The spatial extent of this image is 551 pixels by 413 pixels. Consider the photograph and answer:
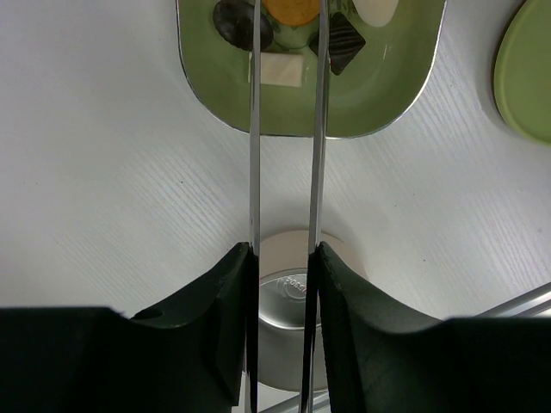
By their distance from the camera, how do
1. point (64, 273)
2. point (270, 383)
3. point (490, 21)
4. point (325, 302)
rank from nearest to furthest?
point (325, 302)
point (490, 21)
point (270, 383)
point (64, 273)

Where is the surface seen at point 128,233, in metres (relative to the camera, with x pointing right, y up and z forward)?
(-0.124, -0.022, 0.275)

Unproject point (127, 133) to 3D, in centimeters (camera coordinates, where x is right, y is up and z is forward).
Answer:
(-10.9, 5.3, 24.0)

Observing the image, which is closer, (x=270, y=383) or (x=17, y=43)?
(x=17, y=43)

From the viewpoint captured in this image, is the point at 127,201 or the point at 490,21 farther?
the point at 127,201

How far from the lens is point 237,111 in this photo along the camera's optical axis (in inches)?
8.19

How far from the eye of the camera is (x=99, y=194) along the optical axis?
0.851ft

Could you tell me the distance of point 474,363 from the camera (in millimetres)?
31

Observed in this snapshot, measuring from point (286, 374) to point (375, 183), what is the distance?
16.9cm

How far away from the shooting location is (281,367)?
27.5 cm

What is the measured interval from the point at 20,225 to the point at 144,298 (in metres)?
0.116

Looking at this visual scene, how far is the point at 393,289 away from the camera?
30.0 cm

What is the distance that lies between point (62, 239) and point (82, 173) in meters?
0.066

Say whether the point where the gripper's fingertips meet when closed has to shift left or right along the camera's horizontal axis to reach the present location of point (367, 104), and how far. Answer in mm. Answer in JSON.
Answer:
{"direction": "right", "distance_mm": 55}

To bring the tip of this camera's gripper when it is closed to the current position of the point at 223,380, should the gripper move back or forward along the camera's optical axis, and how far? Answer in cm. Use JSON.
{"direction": "back", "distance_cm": 8.7}

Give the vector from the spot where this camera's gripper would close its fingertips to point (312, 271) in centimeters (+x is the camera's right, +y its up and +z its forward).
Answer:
(1.0, -0.1, -4.1)

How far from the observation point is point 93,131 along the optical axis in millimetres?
239

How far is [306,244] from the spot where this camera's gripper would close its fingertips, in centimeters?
9.9

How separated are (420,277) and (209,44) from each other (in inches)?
9.81

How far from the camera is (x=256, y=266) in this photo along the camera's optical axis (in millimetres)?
125

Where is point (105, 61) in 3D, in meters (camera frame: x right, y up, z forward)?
(-0.115, 0.096, 0.219)

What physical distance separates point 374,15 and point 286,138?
3.70 inches

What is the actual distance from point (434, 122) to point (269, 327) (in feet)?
0.716

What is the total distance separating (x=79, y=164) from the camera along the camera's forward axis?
9.82 inches

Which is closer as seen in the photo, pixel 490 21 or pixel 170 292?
pixel 490 21

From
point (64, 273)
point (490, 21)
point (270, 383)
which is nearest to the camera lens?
point (490, 21)

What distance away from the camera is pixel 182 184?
0.257 meters
